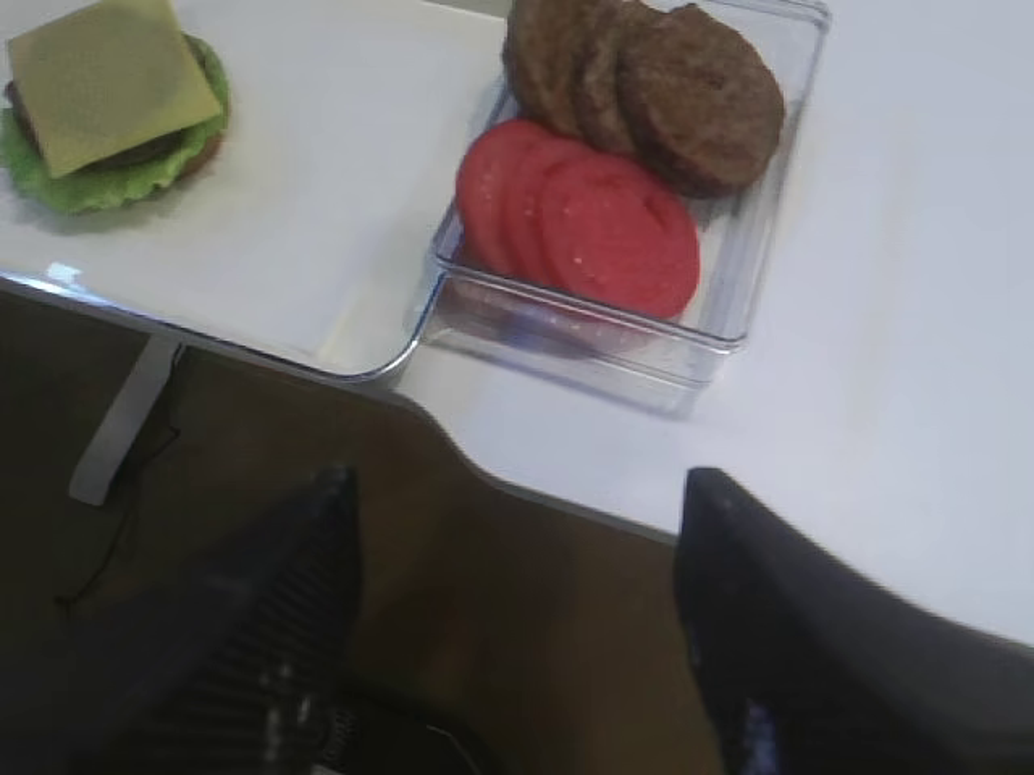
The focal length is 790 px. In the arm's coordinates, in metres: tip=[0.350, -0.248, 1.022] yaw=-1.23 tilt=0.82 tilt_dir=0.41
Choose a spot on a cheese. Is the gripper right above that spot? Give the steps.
Cheese: at (109, 79)
Going straight down, the gripper lands at: (568, 709)
Offset right in the image ≈ -0.209 m
Offset up in the image ≈ 0.255 m
Image right, in the arm's axes = (cos(yaw), sin(yaw)) = (cos(-1.23), sin(-1.23)) = (0.334, -0.942)
Image up, in the arm's axes = (-sin(yaw), cos(yaw)) = (0.942, 0.334)
Move = offset right · image right + offset up · image up = -0.209 · (0.334, -0.942) + 0.255 · (0.942, 0.334) = (0.170, 0.282) m
Goal = tip + move = (0.350, -0.248) + (0.170, 0.282) = (0.520, 0.034) m
Length of the move = √(0.170² + 0.282²) = 0.329 m
Lined up (within 0.02 m)? 0.329 ≥ 0.02, so no
